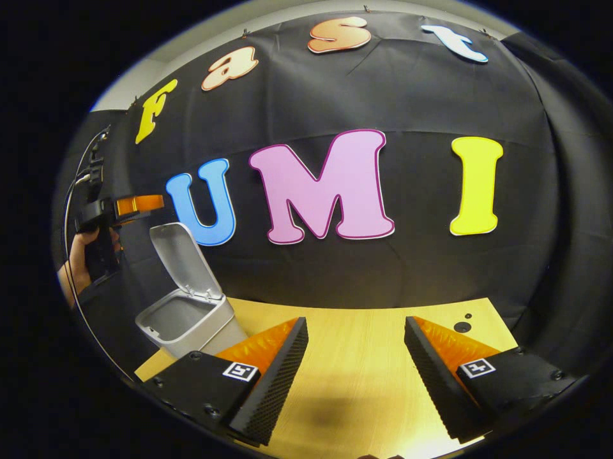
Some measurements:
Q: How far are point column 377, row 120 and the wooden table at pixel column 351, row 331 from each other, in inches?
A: Somewhere around 28.5 inches.
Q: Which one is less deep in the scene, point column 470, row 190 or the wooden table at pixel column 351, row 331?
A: That's point column 470, row 190.
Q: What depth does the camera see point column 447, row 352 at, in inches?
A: Estimated at 2.7 inches.
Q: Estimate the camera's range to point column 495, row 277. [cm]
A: About 46.9 centimeters from the camera.
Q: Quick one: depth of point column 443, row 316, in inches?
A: It's 20.5 inches away.
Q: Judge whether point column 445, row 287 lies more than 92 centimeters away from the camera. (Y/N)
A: N
